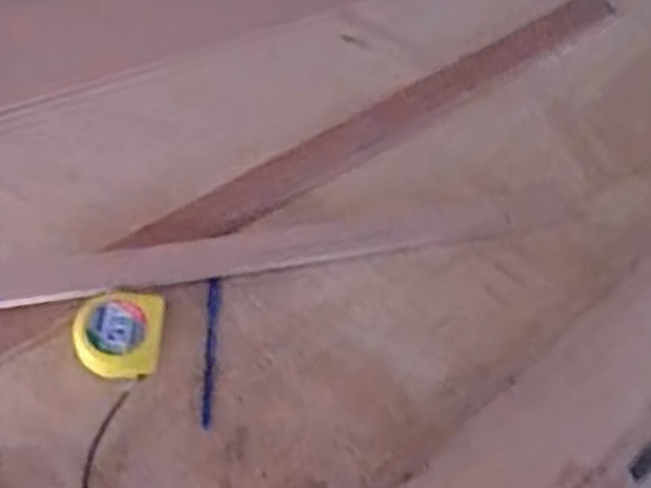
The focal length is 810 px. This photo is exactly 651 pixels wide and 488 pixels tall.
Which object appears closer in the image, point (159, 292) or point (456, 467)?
point (456, 467)

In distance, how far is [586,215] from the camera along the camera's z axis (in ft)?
2.463

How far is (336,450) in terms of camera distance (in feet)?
2.082

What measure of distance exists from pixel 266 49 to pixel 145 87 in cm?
12.7

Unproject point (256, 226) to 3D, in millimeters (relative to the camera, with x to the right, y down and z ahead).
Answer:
(-61, -15, 719)

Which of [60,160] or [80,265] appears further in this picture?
[60,160]

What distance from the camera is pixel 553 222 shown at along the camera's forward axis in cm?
74.5

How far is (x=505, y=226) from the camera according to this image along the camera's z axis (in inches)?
29.12

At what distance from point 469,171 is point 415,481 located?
307mm

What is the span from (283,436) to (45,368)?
0.192 metres

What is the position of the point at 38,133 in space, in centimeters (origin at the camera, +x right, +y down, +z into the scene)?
(-26.4, -10.2, 74.8)

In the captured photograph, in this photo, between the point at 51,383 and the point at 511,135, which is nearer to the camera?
the point at 51,383

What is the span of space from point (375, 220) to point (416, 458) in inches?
8.72

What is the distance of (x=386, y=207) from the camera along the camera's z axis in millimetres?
743

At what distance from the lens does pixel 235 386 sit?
653mm

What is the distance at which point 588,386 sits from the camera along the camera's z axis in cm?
64.6

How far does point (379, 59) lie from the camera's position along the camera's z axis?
2.703 feet

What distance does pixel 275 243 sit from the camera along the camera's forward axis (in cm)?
71.3

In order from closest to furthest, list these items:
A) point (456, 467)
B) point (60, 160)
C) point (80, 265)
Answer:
point (456, 467) → point (80, 265) → point (60, 160)

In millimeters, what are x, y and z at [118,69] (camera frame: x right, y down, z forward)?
(-200, -168, 786)

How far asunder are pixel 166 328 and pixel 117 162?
184 mm

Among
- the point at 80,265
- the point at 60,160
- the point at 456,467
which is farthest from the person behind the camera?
the point at 60,160

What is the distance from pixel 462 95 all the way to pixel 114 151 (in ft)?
1.141
